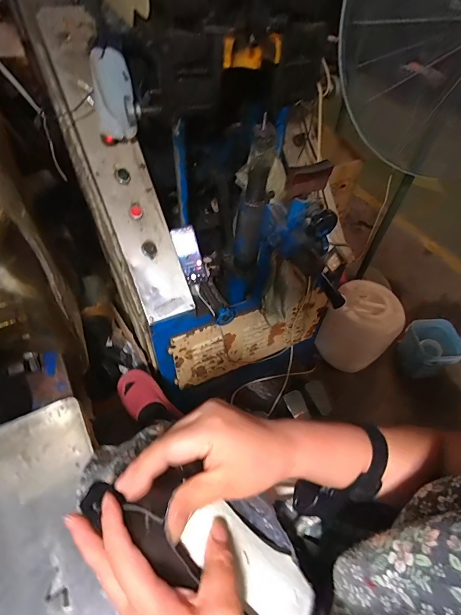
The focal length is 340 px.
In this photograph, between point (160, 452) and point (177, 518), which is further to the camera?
point (160, 452)

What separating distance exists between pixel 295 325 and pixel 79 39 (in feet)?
3.149

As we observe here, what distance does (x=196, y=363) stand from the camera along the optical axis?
105.4 centimetres

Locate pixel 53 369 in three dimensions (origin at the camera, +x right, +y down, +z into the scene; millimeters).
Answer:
(-354, 132, 693)

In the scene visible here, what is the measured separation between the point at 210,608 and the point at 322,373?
139.8cm

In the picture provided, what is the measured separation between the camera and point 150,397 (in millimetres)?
839

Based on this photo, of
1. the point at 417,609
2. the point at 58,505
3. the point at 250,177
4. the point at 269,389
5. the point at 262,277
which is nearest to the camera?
the point at 417,609

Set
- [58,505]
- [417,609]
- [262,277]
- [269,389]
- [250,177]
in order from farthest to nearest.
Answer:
1. [269,389]
2. [262,277]
3. [250,177]
4. [58,505]
5. [417,609]

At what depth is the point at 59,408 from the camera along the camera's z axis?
0.559m

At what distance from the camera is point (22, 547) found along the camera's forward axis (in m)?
0.428

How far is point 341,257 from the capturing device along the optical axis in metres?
1.007

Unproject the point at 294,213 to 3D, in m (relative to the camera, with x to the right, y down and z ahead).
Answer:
(0.131, -0.180, 0.678)

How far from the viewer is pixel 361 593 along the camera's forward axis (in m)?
0.256

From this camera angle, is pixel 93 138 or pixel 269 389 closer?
pixel 93 138

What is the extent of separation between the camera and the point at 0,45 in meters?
1.902

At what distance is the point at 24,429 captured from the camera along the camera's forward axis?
21.24 inches

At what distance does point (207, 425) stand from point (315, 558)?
0.253 meters

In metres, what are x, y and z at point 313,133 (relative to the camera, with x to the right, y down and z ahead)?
(0.230, -0.464, 0.943)

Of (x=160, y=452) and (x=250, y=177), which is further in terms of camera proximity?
(x=250, y=177)

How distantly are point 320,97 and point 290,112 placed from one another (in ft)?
0.353

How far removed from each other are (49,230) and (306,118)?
1231mm

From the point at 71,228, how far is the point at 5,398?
124.9 centimetres

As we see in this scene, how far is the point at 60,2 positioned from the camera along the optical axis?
84.4cm
